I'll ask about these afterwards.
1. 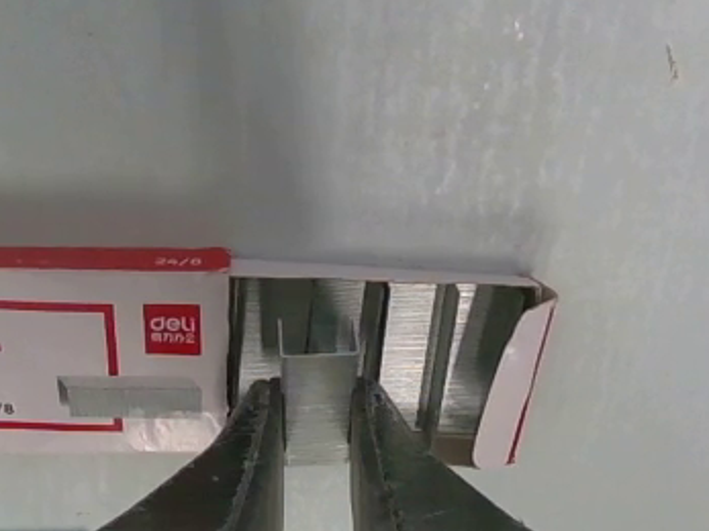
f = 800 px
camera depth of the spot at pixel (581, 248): 6 inches
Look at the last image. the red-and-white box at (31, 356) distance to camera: 5 inches
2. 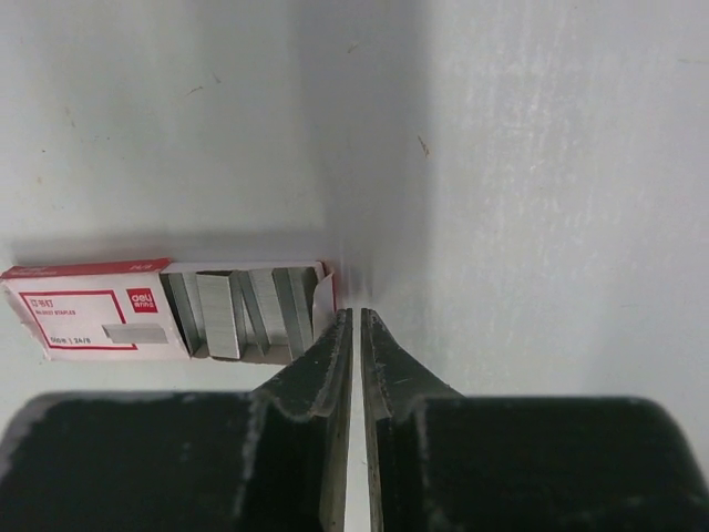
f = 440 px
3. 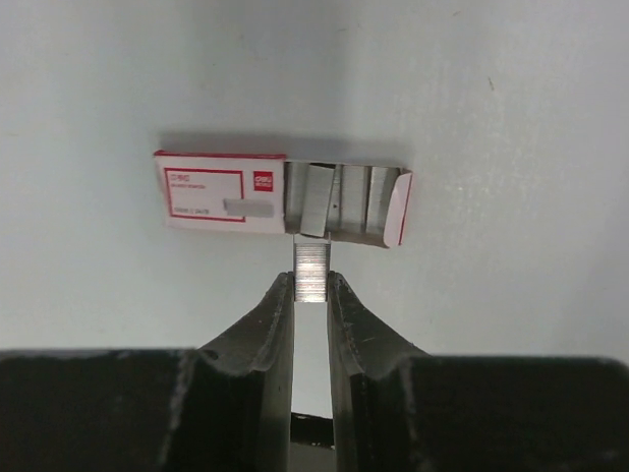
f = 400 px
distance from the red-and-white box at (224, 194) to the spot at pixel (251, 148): 1 inch
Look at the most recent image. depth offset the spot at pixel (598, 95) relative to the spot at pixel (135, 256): -3 inches
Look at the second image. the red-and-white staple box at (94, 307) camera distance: 6 inches
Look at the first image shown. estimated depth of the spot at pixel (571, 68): 5 inches
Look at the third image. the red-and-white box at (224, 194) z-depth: 8 inches
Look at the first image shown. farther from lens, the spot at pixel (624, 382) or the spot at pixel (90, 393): The spot at pixel (624, 382)
